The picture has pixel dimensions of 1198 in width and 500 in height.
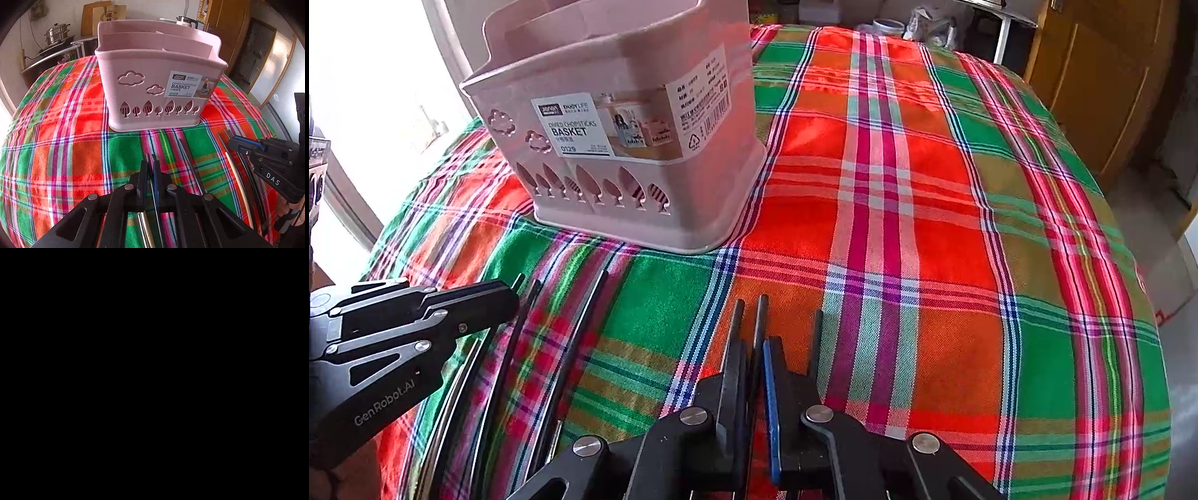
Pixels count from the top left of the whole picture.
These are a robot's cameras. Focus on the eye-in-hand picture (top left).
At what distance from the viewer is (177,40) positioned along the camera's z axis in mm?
108

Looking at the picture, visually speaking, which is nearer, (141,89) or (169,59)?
(169,59)

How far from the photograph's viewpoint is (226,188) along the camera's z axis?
0.125 meters

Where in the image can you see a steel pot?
(57, 36)

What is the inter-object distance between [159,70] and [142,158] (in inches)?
3.96

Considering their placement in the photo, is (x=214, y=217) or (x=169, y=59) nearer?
(x=214, y=217)

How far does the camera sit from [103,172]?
4.89 inches

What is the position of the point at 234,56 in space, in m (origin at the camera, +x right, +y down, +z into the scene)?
(1.198, -1.111, 1.083)

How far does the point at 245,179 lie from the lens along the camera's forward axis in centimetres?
13.3

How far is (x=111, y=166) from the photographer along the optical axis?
5.09 inches

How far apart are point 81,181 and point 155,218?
0.310 feet

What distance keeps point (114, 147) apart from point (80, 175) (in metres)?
0.058

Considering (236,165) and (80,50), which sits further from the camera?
(80,50)

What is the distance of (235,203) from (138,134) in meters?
0.176

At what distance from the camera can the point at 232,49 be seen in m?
0.973

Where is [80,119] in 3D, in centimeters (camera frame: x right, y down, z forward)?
(-11.1, -2.2, 16.1)

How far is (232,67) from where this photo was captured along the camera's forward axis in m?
1.268

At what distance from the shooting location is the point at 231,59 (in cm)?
112.9
